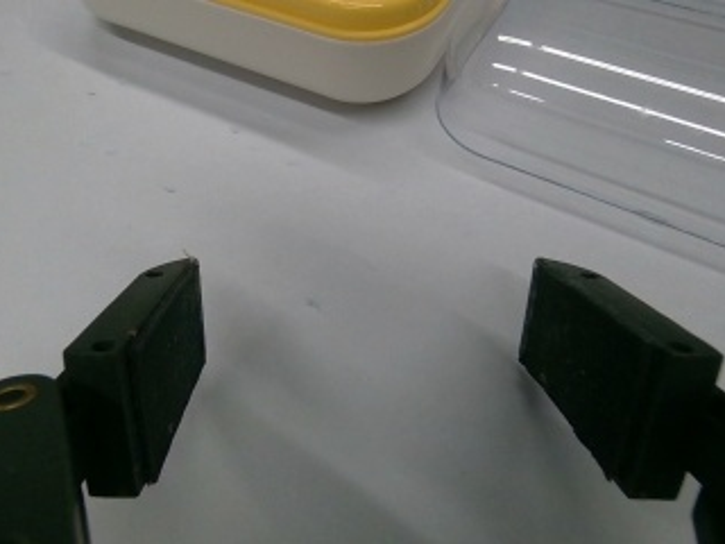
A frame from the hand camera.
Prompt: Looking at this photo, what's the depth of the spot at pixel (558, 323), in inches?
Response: The depth is 3.4 inches.

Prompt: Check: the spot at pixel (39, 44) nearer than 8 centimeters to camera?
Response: no

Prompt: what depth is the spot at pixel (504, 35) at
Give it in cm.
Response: Approximately 16.6 centimeters.

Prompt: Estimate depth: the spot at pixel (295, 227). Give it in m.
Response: 0.128 meters.

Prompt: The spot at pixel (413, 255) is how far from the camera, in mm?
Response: About 124 millimeters from the camera.

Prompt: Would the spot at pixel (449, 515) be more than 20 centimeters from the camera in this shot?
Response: no

